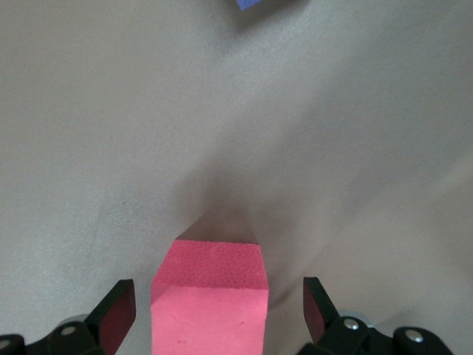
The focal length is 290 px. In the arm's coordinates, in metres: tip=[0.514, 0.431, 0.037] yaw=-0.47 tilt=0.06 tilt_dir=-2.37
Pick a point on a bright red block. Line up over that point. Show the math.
Bright red block: at (208, 296)
Where the gripper would land: (219, 282)
Offset right in the image ≈ -0.003 m
Offset up in the image ≈ 0.006 m (as if seen from straight overhead; perspective puts the point's pixel below the landing spot)
Image right, in the arm's axes = (cos(yaw), sin(yaw)) = (cos(-0.47), sin(-0.47)) = (0.892, -0.453)
Image up, in the arm's axes = (-sin(yaw), cos(yaw)) = (0.453, 0.892)
Move = offset right · image right + offset up · image up = -0.003 · (0.892, -0.453) + 0.006 · (0.453, 0.892) = (0.000, 0.007) m
Goal = tip + move = (0.514, 0.431) + (0.000, 0.007) = (0.514, 0.438) m
Distance to move = √(0.000² + 0.007²) = 0.007 m
Lined up before moving (within 0.02 m)? 0.007 < 0.02, so yes
